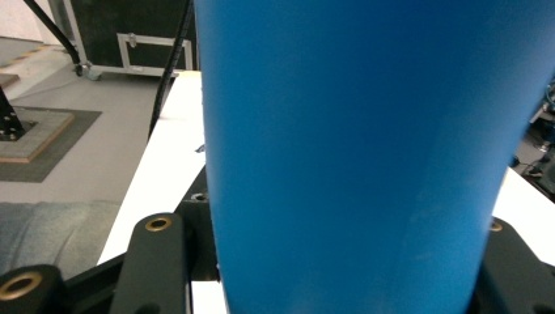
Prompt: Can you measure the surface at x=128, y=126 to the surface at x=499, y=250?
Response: 1.76 m

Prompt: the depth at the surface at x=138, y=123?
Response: 1.61 m

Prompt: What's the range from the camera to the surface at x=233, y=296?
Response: 0.07 m

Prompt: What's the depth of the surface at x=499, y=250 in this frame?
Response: 0.07 m

